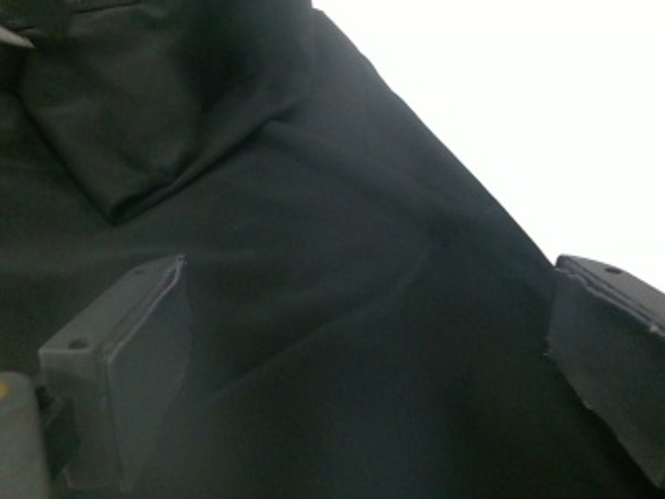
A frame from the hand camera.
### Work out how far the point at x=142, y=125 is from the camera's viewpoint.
The scene depth at the point at x=142, y=125 is 7.6 inches.

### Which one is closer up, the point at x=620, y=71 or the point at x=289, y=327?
Between the point at x=620, y=71 and the point at x=289, y=327, the one more in the foreground is the point at x=289, y=327.

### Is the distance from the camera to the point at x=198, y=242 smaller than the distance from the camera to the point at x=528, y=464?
No.

